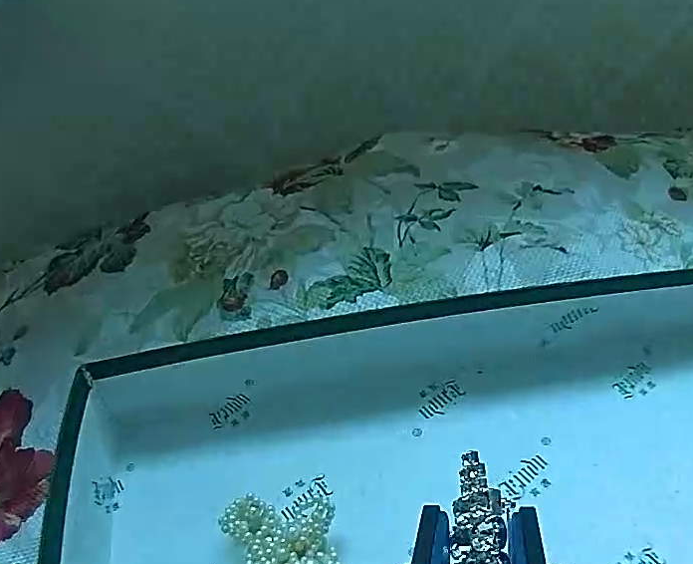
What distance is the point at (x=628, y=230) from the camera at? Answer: The point at (x=628, y=230) lies at roughly 28.3cm from the camera.
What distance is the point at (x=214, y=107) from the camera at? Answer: The point at (x=214, y=107) lies at roughly 39.6cm from the camera.
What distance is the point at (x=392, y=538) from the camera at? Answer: The point at (x=392, y=538) lies at roughly 18.0cm from the camera.
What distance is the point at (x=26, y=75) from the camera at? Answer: The point at (x=26, y=75) lies at roughly 35.0cm from the camera.
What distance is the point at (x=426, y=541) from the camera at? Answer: The point at (x=426, y=541) lies at roughly 10.3cm from the camera.
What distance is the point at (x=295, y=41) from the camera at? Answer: The point at (x=295, y=41) lies at roughly 38.2cm from the camera.
